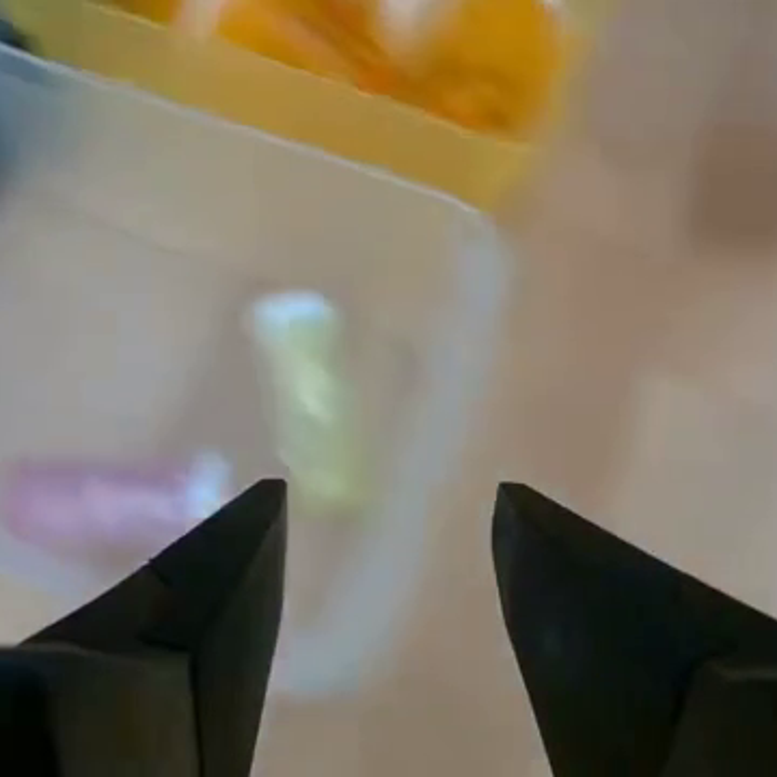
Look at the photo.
Compute the distance along the gripper's forward axis from the finger tips to the pink bottle at x=100, y=501. Use a full sentence. Looking down the gripper's axis, the fingertips are behind the pink bottle at x=100, y=501 by 9.5 cm.
Can you tell how far the yellow-green bottle at x=307, y=400 is from the camera? Use a full sentence. The z-distance from the camera to the yellow-green bottle at x=307, y=400 is 23.1 cm.
Operator check: the pink bottle at x=100, y=501 left or right of TCP? Use a full sentence. The side of the gripper that the pink bottle at x=100, y=501 is on is the left.
